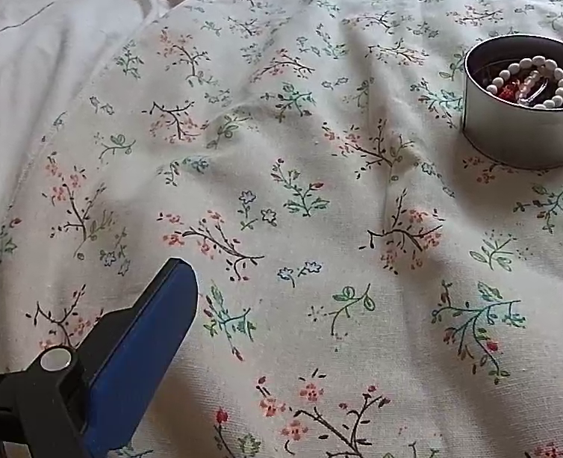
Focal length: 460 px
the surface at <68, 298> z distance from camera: 9.3 inches
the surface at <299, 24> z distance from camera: 16.8 inches
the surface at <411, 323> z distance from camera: 8.5 inches
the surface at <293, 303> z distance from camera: 9.5 inches
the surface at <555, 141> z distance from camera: 9.7 inches
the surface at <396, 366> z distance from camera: 8.0 inches
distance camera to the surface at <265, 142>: 13.0 inches
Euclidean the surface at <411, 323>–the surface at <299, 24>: 13.0 inches
